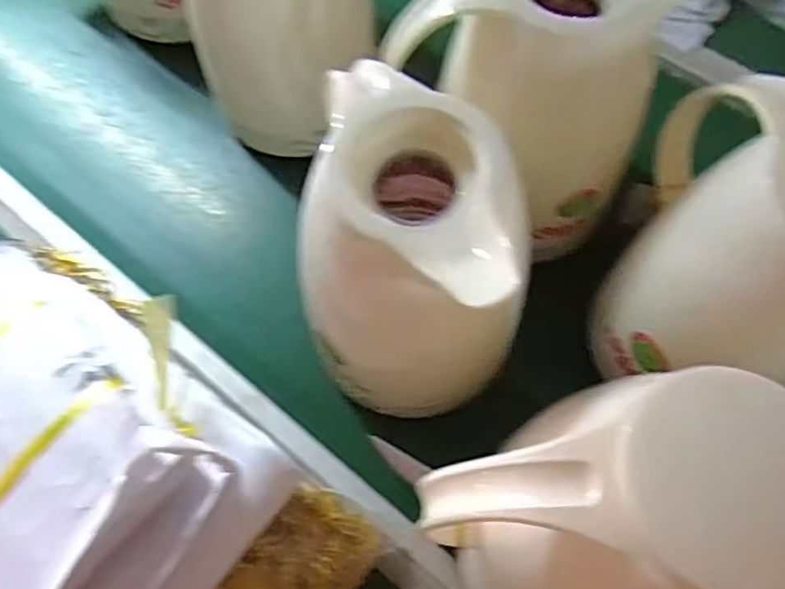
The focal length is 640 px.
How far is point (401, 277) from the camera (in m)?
0.352
